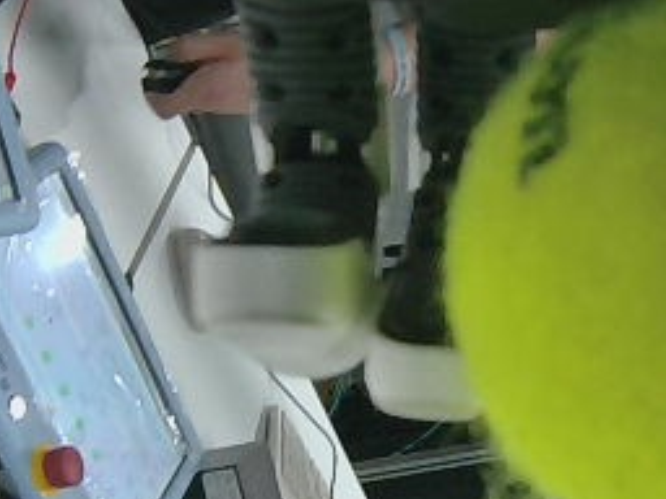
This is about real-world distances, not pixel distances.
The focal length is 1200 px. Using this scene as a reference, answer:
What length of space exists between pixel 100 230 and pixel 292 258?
0.786 metres

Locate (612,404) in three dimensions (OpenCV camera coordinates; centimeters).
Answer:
(2.5, 1.4, 10.3)

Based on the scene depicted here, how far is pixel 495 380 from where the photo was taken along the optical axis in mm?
118

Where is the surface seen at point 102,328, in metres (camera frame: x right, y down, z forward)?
(-0.165, 0.058, 0.900)

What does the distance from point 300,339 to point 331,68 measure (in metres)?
0.033

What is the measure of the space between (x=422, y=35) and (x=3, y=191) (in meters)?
0.600

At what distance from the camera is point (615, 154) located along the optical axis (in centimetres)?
9.8

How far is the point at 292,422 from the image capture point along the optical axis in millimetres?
1301

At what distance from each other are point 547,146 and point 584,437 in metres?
0.029

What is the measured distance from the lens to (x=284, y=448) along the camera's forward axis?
1260mm

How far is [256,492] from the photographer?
1026 mm

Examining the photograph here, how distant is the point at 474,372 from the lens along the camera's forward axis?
0.405ft

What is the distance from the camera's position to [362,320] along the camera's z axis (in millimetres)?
153

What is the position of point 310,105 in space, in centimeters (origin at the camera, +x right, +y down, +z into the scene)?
(-0.3, -1.8, 15.2)

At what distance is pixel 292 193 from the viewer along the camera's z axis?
15.5 centimetres

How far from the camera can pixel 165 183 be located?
46.64 inches
